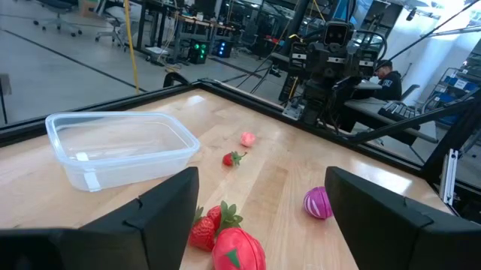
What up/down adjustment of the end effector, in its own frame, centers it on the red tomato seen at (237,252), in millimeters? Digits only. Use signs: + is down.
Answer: 116
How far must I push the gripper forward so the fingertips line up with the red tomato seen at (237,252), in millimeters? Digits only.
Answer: 73
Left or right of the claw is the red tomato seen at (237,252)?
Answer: left
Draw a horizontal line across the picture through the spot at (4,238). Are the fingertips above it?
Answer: yes
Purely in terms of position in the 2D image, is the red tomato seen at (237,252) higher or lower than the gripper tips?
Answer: lower
